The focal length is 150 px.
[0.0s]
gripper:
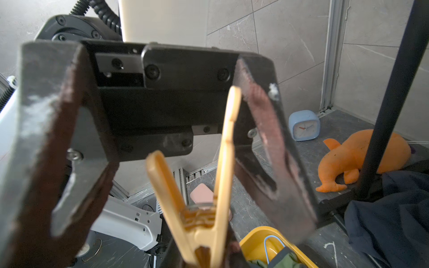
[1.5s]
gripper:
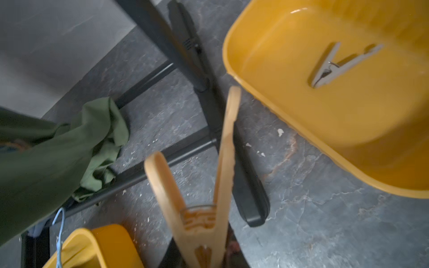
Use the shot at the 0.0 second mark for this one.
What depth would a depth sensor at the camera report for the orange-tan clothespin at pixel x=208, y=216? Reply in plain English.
Around 6.4 cm.
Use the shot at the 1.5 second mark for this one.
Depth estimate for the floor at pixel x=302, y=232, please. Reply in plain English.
Estimated at 18.9 cm.
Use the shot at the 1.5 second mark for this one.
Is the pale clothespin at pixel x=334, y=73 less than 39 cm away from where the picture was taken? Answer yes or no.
yes
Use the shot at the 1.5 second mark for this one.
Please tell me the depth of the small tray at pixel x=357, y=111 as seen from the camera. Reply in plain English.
Approximately 18.3 cm.
